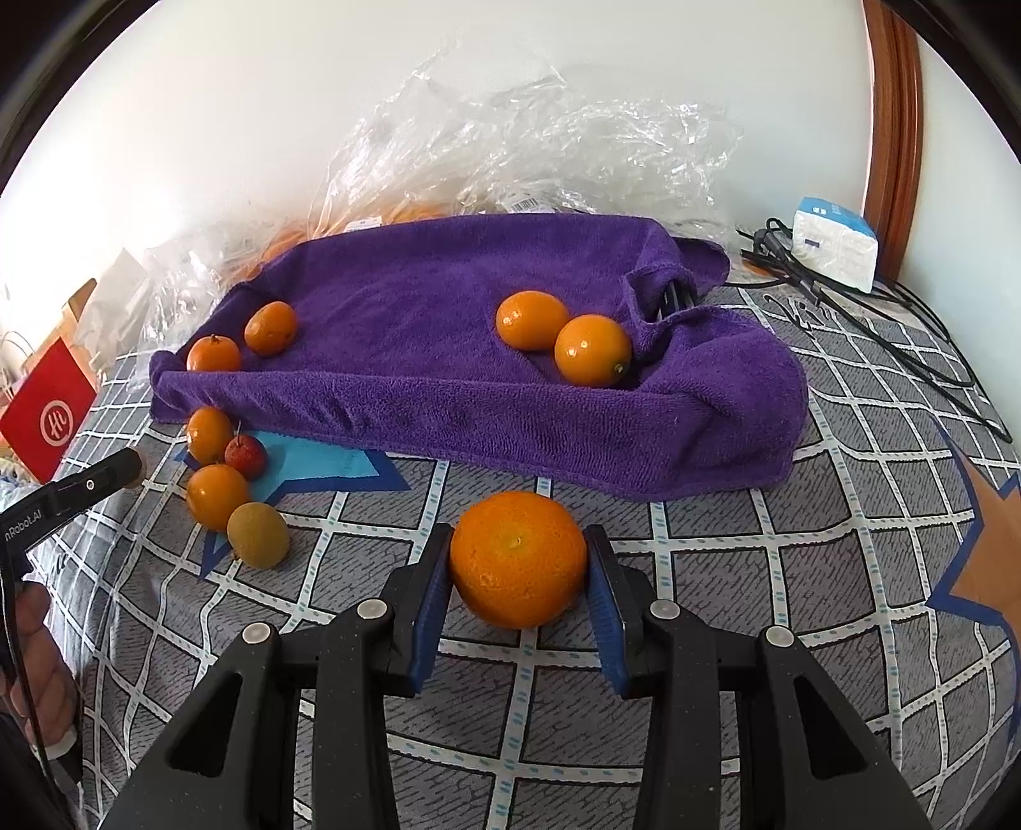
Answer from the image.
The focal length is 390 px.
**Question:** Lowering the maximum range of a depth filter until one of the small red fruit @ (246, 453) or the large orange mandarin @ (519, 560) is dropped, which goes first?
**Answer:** the small red fruit

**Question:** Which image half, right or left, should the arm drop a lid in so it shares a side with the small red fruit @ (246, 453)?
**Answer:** left

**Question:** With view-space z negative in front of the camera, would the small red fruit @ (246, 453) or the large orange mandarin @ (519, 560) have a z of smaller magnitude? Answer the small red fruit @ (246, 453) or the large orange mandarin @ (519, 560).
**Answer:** the large orange mandarin

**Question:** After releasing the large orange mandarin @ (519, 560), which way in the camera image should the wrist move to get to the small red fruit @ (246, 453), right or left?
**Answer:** left

